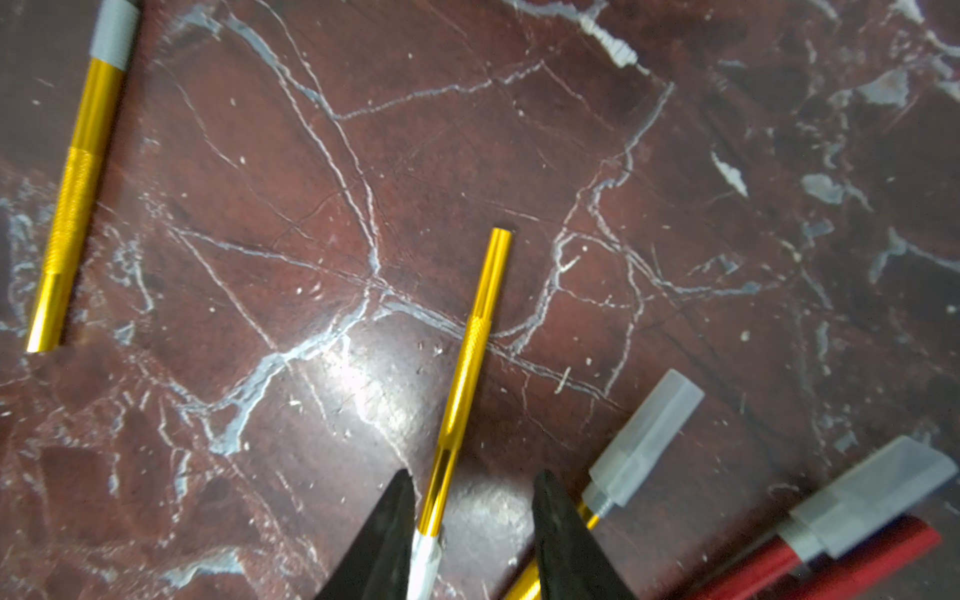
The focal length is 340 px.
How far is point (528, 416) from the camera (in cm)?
11.2
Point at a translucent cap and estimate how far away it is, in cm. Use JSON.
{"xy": [628, 459], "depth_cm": 10.0}
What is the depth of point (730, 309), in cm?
10.7
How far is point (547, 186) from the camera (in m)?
0.108
